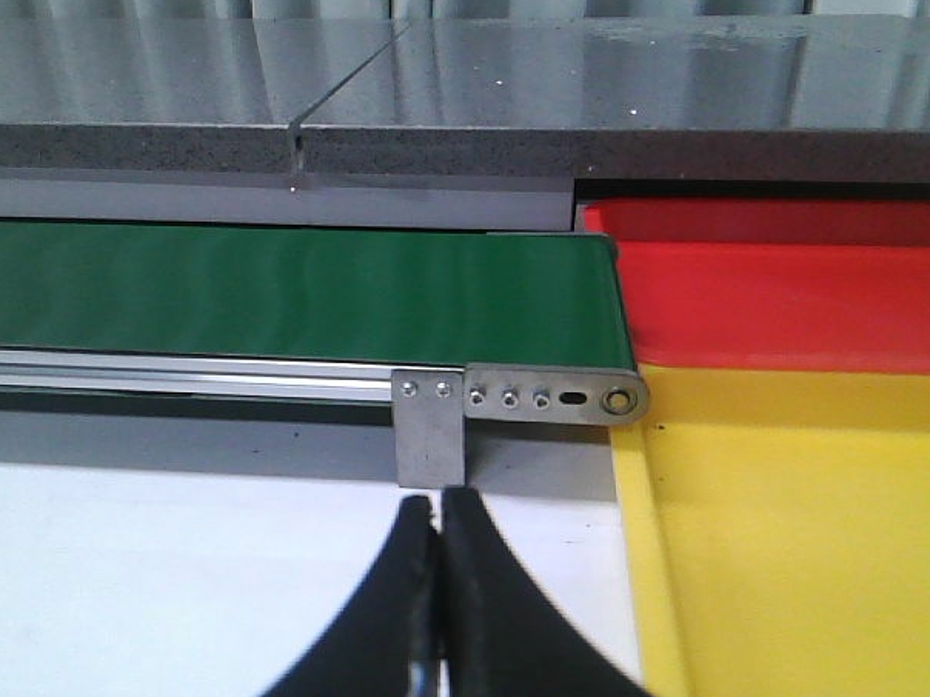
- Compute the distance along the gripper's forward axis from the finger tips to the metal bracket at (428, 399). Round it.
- Approx. 22 cm.
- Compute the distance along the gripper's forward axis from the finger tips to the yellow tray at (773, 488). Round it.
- Approx. 22 cm.
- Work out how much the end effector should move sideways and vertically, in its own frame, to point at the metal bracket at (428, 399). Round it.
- You'd move 1 cm to the left and 7 cm down.
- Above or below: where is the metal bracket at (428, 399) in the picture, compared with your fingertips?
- The metal bracket at (428, 399) appears above the fingertips in the picture.
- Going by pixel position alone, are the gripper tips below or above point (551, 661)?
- In the photo, the gripper tips are above point (551, 661).
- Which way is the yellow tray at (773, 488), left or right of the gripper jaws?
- Going by the photo, right.
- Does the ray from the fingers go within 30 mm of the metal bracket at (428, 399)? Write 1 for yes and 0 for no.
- 0
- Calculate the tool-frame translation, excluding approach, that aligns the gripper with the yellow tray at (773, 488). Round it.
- The alignment correction needed for the yellow tray at (773, 488) in the gripper frame is 16 cm to the right and 12 cm down.
